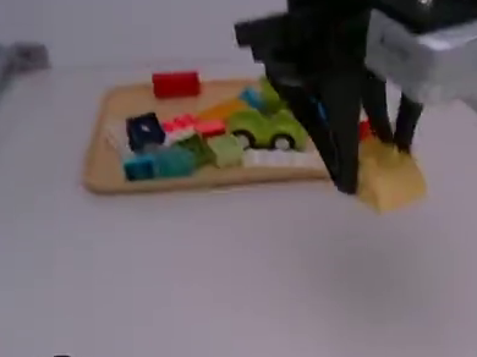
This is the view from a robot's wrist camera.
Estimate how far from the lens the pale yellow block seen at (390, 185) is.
265 millimeters.

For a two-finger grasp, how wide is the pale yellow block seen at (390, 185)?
37 millimeters.

